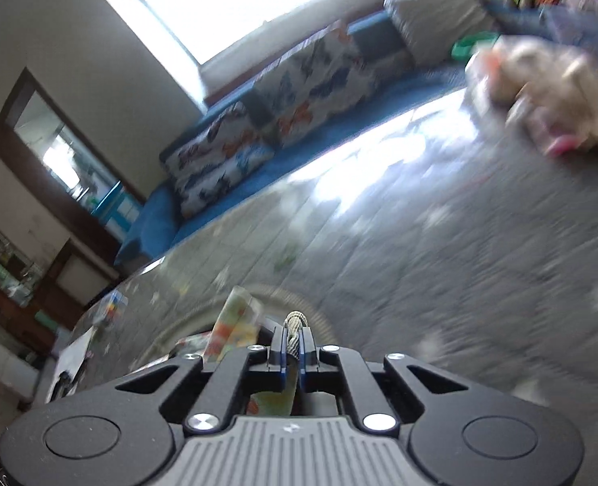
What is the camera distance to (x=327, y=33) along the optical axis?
51.68 inches

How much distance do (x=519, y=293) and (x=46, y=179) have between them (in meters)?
3.032

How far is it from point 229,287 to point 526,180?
12.69 inches

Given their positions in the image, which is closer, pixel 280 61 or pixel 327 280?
pixel 327 280

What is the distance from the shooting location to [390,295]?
0.688 feet

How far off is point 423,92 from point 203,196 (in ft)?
3.971

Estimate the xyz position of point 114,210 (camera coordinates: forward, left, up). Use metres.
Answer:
(2.924, 2.080, 0.404)

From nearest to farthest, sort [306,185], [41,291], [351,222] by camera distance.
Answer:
[351,222] < [306,185] < [41,291]

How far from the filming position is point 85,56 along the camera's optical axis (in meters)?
1.313

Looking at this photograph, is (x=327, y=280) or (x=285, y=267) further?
(x=285, y=267)

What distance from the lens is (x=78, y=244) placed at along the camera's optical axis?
2.172 meters

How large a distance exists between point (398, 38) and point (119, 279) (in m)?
2.937

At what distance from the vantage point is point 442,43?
1.212 metres

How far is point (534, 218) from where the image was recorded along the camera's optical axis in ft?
0.571

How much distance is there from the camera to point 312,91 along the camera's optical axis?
1.445 meters

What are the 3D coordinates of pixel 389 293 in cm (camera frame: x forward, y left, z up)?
(21.1, -6.7, -3.6)

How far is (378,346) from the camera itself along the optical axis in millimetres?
186
